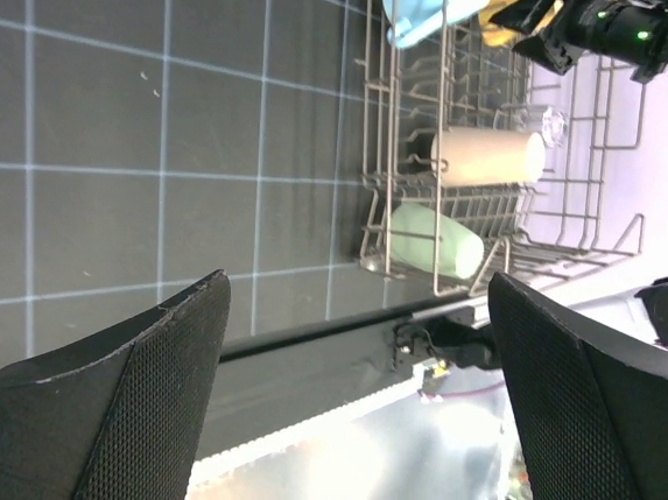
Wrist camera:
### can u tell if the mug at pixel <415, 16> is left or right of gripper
right

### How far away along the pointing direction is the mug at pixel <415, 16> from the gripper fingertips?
0.419 m

